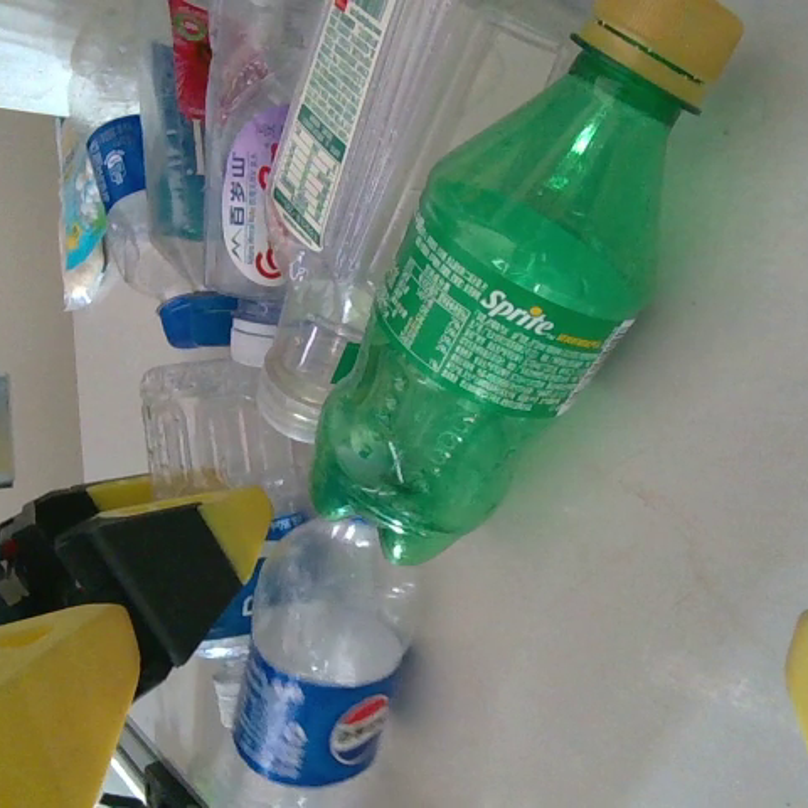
Should someone who says the yellow cap at pixel [679, 42] appears right of the gripper in the wrist camera view be corrected?
A: no B: yes
A
A person stands across from the camera looking straight at it. To that person, is the yellow cap at pixel [679, 42] on the left or right side of the green plastic bottle at pixel [520, 273]?
A: left B: right
A
